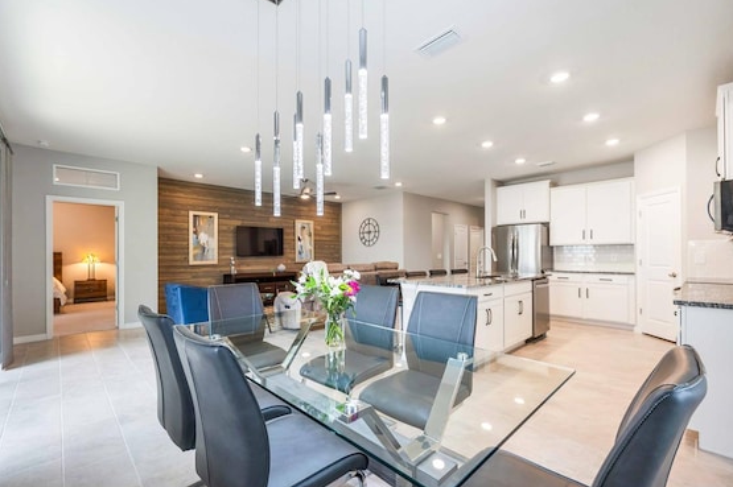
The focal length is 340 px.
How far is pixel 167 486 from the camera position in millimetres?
1747

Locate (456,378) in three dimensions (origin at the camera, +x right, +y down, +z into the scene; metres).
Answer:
(0.47, 0.71, 1.80)

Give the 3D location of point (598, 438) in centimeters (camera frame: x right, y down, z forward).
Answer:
(149, 126, 221)

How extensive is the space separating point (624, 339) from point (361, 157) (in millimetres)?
4452

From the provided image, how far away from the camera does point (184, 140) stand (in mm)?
4445

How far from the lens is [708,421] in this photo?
2.10 m

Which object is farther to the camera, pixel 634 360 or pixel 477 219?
pixel 477 219

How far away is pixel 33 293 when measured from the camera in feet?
14.9

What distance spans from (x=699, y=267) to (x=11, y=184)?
27.4 feet

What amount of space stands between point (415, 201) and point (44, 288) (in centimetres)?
705

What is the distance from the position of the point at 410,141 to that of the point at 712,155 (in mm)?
3510

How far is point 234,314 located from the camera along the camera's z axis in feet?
9.78

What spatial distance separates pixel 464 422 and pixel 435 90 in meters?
2.76

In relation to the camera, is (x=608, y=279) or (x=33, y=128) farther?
(x=608, y=279)

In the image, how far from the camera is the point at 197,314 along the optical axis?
4418mm

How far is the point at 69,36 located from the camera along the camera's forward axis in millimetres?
2304

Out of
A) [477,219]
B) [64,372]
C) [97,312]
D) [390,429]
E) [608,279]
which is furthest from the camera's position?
[477,219]

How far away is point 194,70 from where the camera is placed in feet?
9.11

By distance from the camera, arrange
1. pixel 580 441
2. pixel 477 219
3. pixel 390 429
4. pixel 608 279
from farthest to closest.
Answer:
pixel 477 219
pixel 608 279
pixel 580 441
pixel 390 429

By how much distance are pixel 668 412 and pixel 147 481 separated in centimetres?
230

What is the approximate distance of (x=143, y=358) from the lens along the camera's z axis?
3.83m

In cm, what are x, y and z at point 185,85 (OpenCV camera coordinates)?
(-160, -139, 301)
